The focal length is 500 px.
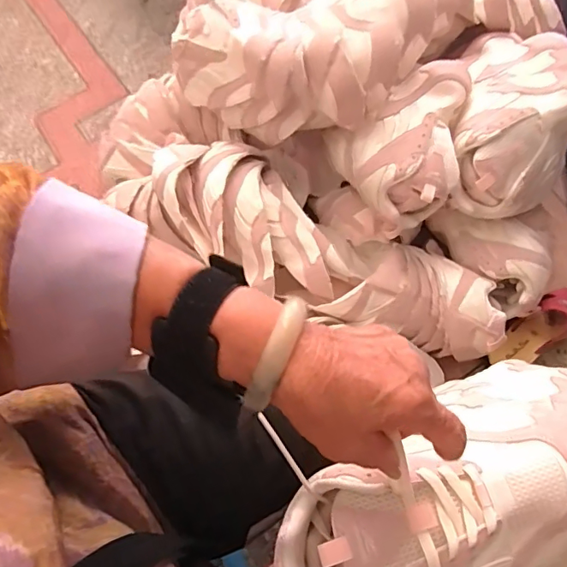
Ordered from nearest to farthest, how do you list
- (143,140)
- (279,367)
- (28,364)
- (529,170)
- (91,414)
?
(279,367) → (28,364) → (91,414) → (529,170) → (143,140)

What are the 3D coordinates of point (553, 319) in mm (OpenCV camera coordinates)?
(456, 61, 799)

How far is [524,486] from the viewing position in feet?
1.018

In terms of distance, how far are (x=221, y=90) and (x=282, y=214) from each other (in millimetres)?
192

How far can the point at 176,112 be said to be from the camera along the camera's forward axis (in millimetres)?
888

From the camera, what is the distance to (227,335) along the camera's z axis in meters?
0.250

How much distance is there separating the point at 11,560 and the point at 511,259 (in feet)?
2.308

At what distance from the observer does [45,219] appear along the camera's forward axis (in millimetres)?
259

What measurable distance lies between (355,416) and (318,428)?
0.068ft

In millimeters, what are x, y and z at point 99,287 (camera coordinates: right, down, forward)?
(-86, 4, 252)

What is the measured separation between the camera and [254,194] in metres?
0.751

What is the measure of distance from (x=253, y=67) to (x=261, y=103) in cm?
5.1

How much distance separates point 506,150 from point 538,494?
49.9 cm

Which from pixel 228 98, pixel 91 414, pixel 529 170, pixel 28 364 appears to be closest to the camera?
pixel 28 364

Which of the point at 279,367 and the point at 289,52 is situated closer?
the point at 279,367

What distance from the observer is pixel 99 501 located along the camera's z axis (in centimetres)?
33.0

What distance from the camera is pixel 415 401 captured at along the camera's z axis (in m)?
0.243

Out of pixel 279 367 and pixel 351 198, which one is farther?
pixel 351 198

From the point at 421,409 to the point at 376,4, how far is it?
62.0 cm

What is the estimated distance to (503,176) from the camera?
2.220 feet

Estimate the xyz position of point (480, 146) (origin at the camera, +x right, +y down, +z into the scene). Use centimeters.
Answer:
(26.8, -18.2, 68.1)

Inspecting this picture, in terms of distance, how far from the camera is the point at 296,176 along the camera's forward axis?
0.891 metres

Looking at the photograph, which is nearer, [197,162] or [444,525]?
[444,525]
